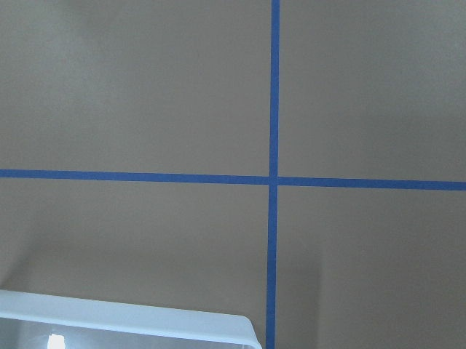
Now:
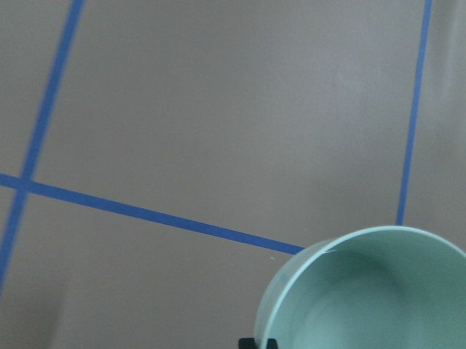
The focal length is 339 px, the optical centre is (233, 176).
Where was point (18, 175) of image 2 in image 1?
[267, 174]
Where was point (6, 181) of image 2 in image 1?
[261, 180]
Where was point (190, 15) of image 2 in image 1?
[360, 16]
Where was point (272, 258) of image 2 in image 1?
out of view
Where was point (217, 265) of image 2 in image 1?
[436, 218]
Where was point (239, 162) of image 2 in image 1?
[433, 127]
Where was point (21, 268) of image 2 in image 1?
[286, 241]
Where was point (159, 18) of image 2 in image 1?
[336, 28]
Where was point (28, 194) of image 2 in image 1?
[278, 186]
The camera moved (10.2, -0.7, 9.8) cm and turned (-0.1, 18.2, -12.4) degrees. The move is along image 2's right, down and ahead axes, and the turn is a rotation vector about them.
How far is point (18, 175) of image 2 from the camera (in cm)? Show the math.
In image 1: (267, 174)
Lens distortion: small
Corrected for the turn = (267, 174) rotated by (0.1, -18.2, 12.4) degrees = (159, 169)
Disparity in x = 159 - 18 = 141 px
Pixels from centre = 159 - 233 = -74 px
Depth = (focal length * move right - pixels from centre * move ahead) / disparity = (339 * 10.2 - (-74) * 9.8) / 141 = (3457.8 - (-725.2)) / 141 = 4183 / 141 = 29.7 cm
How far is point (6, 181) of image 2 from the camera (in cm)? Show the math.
In image 1: (261, 180)
Lens distortion: small
Corrected for the turn = (261, 180) rotated by (0.1, -18.2, 12.4) degrees = (151, 174)
Disparity in x = 151 - 6 = 145 px
Pixels from centre = 151 - 233 = -82 px
Depth = (focal length * move right - pixels from centre * move ahead) / disparity = (339 * 10.2 - (-82) * 9.8) / 145 = (3457.8 - (-803.6)) / 145 = 4261.4 / 145 = 29.4 cm
